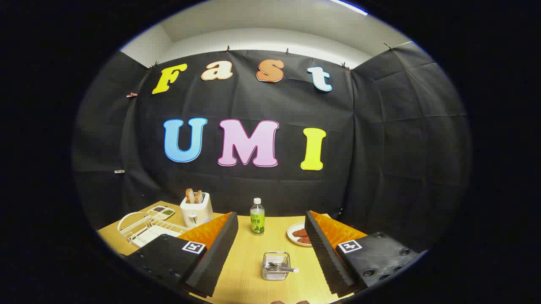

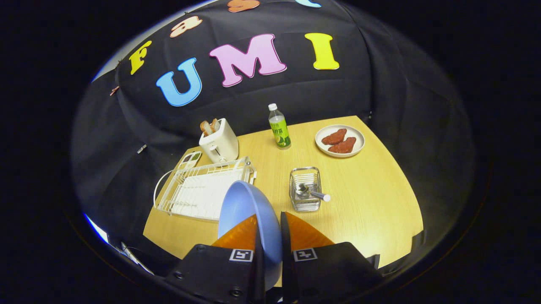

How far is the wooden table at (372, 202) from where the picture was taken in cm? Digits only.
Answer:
29.3
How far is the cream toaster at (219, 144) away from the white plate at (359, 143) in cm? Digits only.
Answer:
55.6
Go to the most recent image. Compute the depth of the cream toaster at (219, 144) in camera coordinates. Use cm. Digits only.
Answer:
52.1
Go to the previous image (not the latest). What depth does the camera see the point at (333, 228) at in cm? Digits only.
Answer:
9.6
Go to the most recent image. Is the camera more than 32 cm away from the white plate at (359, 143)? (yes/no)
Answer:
Yes
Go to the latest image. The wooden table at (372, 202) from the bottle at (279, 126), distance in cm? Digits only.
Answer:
42.2
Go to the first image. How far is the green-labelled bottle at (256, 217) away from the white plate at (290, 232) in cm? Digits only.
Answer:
18.3
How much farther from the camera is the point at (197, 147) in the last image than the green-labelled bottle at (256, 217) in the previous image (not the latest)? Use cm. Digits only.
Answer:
33.9
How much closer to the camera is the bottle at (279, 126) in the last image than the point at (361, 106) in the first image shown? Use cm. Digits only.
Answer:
35.3
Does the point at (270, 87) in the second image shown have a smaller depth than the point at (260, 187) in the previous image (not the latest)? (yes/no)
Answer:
Yes
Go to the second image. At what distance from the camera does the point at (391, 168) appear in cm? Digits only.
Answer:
34.7
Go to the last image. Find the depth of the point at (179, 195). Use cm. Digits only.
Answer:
50.2
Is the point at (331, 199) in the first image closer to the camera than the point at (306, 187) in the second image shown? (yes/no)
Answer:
No
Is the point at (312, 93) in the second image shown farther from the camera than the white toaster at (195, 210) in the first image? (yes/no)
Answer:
Yes
